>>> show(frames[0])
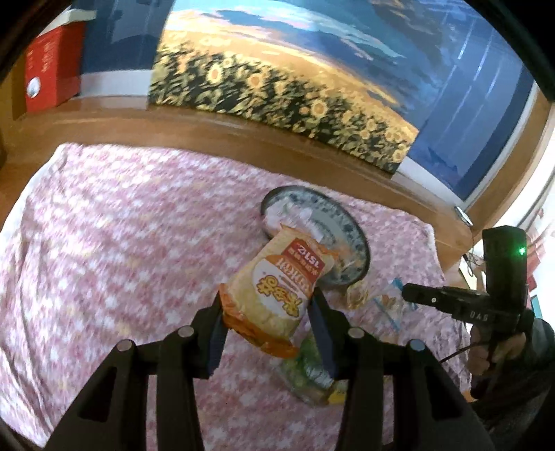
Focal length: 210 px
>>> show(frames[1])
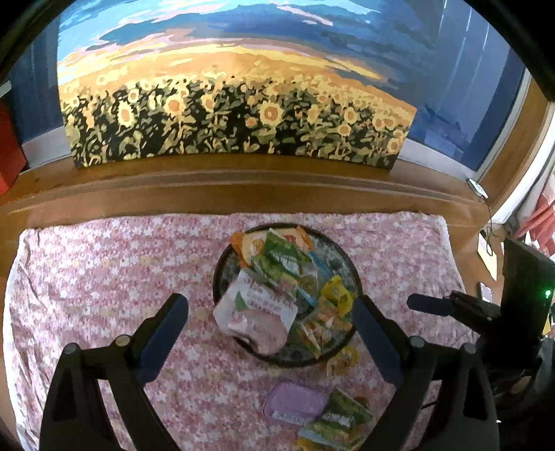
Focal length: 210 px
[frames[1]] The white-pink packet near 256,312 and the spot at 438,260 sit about 13.9 inches from each other.
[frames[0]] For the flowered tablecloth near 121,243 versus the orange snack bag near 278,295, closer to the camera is the orange snack bag.
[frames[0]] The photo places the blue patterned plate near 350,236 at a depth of 12.5 inches.
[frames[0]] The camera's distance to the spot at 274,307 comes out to 3.7 inches.
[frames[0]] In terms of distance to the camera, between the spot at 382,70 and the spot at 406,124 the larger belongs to the spot at 406,124.
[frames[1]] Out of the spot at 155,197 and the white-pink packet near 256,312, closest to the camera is the white-pink packet near 256,312.
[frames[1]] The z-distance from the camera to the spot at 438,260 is 12.1 inches.
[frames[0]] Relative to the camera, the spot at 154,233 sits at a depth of 8.2 inches.
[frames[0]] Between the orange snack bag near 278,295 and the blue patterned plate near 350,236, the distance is 10.1 inches.
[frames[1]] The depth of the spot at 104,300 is 7.4 inches.
